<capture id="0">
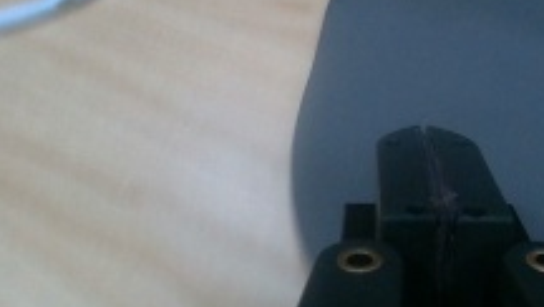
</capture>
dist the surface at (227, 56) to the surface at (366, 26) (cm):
5.1
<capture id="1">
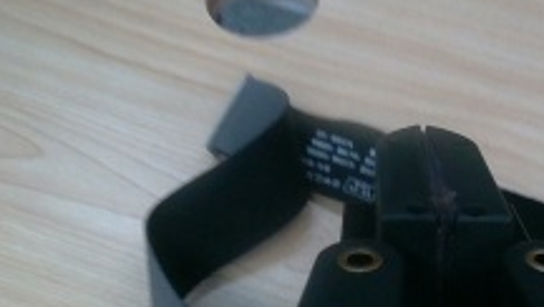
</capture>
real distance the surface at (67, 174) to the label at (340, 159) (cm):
9.9
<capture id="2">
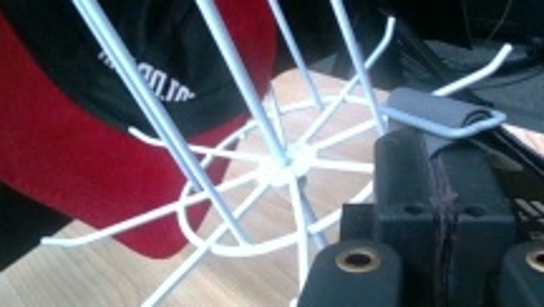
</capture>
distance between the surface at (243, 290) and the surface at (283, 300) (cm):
4.2
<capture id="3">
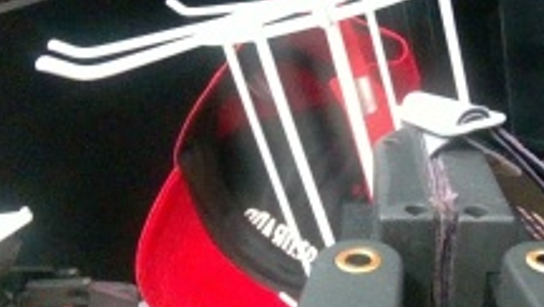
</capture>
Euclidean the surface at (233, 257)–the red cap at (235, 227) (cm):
2.3
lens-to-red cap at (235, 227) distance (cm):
42.3
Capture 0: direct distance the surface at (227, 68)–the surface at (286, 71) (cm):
2.0
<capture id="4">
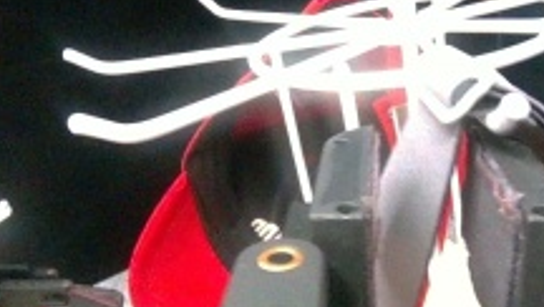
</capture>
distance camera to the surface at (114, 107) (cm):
127.2
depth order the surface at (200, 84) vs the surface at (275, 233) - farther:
surface at (200, 84)
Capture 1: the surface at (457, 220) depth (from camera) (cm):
7.7
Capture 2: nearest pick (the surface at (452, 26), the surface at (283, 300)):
surface at (283, 300)
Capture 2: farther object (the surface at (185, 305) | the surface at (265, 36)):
surface at (185, 305)
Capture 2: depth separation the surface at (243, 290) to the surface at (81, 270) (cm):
10.6
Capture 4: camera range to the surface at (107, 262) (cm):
137.4
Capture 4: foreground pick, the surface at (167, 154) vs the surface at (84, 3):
surface at (84, 3)
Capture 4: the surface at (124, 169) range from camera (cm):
133.1
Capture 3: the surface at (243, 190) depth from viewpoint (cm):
43.4
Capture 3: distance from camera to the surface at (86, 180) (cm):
130.6
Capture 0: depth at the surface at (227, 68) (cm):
19.4
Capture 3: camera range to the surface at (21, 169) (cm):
123.6
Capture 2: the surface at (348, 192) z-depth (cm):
52.6
